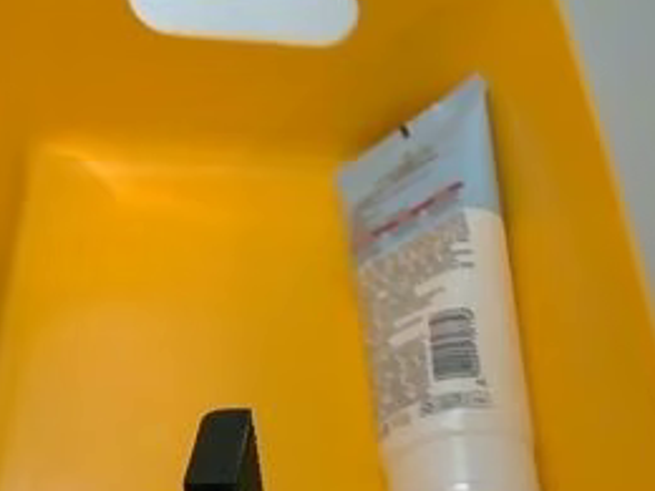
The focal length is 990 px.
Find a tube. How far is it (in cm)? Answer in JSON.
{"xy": [419, 195], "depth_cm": 37.6}
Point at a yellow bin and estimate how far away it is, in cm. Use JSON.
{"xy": [76, 245], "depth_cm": 36.4}
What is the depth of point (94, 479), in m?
0.316
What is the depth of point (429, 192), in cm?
37.3
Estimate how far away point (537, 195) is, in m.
0.331
